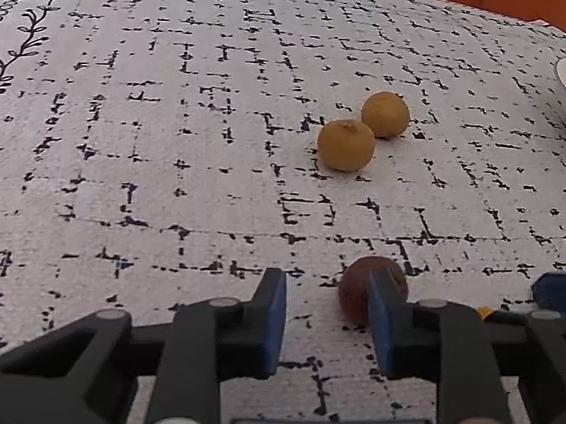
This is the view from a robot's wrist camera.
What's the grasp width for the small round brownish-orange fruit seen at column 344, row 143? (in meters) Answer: 0.028
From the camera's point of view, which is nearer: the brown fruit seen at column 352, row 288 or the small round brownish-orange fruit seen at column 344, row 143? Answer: brown fruit
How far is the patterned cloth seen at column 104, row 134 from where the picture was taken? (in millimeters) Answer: 227
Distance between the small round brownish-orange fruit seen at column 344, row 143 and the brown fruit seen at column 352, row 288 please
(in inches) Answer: 3.3
